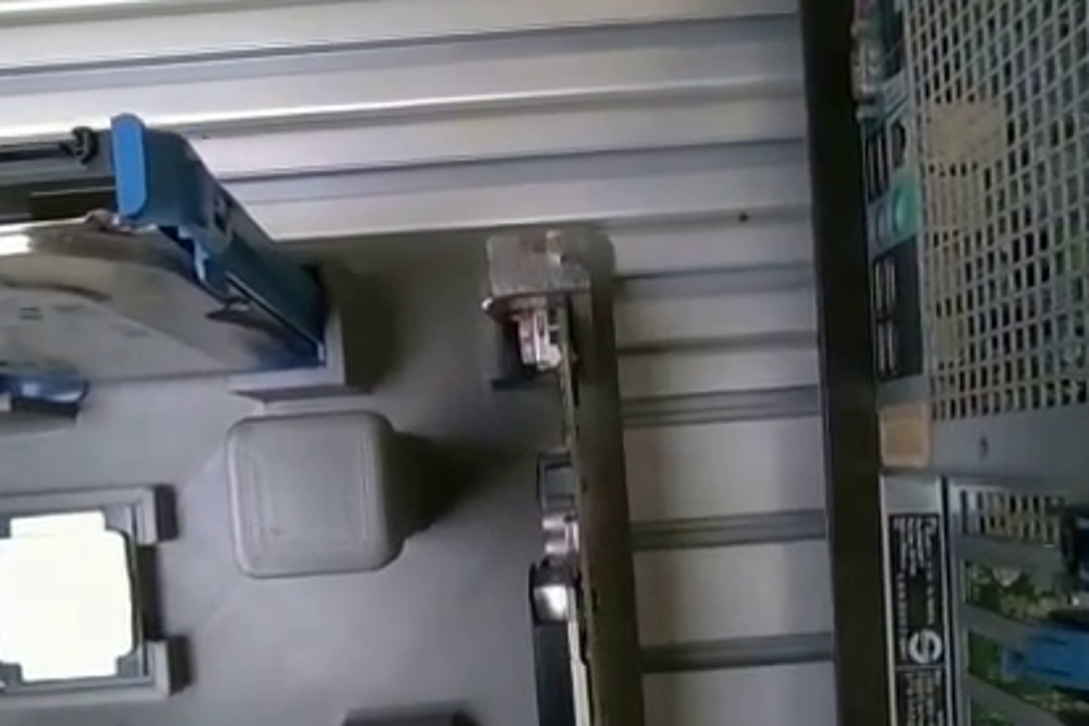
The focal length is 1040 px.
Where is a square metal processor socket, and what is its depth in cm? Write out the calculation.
Pixel: (74, 635)
Endpoints: (69, 493), (87, 698)
Size in the image = sqrt((87 - 69)**2 + (698 - 493)**2) = 206 px
True size ~ 6.2 cm
Distance from the camera = focal length * true size / size in the image = 1040 * 6.2 / 206 = 31.3 cm
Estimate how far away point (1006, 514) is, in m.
0.28
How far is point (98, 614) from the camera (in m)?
0.31
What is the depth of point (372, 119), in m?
0.33
